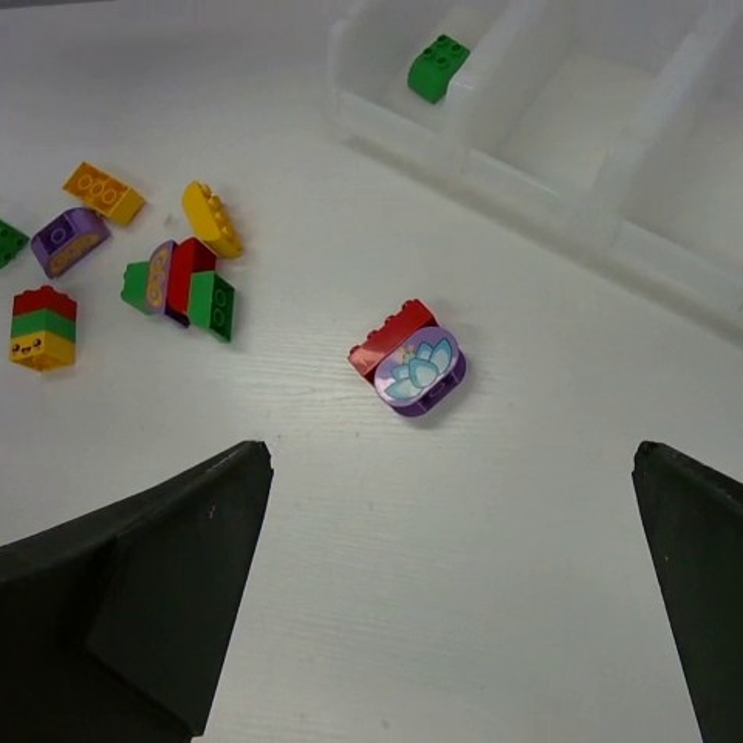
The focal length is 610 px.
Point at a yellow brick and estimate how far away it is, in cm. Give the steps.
Position in the image: (211, 223)
Edge pixels: (190, 182), (228, 259)
Size in pixels = sqrt((228 - 190)^2 + (259 - 182)^2) = 86 px
Actual size ≈ 6.8 cm
Distance = focal length * actual size / size in pixels = 610 * 6.8 / 86 = 48.2 cm
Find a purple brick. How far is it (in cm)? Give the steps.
Position in the image: (70, 239)
Edge pixels: (39, 262), (97, 216)
Size in pixels = sqrt((97 - 39)^2 + (262 - 216)^2) = 74 px
Actual size ≈ 6.1 cm
Distance = focal length * actual size / size in pixels = 610 * 6.1 / 74 = 50.3 cm
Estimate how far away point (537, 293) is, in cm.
43.4
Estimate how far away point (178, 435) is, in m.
0.454
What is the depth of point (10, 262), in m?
0.537
